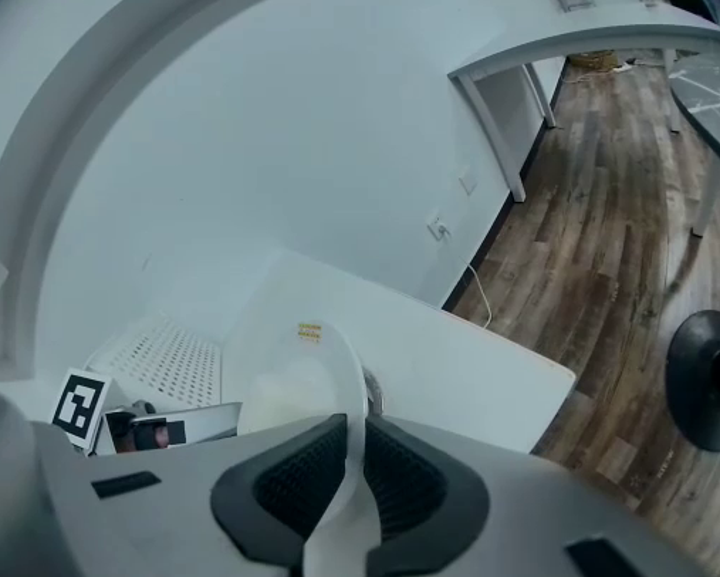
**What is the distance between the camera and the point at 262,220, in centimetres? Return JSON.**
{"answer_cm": 50.9}

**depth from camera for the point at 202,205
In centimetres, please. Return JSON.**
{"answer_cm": 43.0}

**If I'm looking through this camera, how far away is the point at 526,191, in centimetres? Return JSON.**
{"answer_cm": 99.2}

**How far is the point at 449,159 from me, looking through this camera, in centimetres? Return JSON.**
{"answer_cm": 74.0}

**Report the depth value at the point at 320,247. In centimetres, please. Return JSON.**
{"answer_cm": 60.0}

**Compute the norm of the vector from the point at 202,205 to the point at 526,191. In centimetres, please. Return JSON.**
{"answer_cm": 146.7}

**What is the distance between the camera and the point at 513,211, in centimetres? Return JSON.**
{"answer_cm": 99.7}

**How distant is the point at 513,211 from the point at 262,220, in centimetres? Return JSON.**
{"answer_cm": 120.7}

